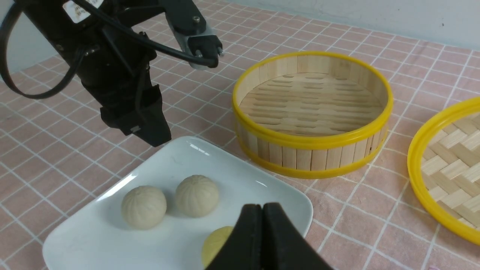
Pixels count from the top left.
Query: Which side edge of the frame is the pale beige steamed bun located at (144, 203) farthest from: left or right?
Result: Right
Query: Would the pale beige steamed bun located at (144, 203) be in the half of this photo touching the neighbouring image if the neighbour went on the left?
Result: Yes
